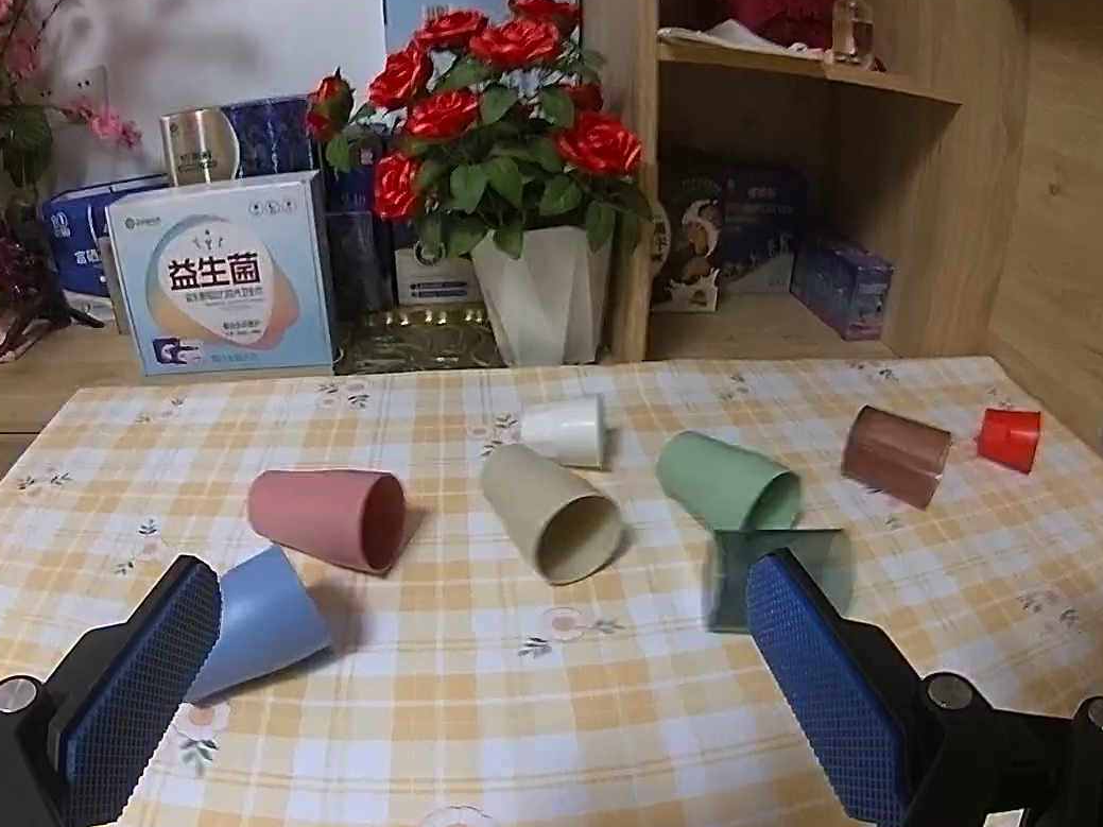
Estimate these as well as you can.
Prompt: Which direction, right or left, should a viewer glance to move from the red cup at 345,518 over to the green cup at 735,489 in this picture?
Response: right

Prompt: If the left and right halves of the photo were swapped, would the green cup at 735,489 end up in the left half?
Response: yes

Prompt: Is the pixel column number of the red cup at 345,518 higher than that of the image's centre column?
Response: no

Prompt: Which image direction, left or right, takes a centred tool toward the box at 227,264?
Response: left

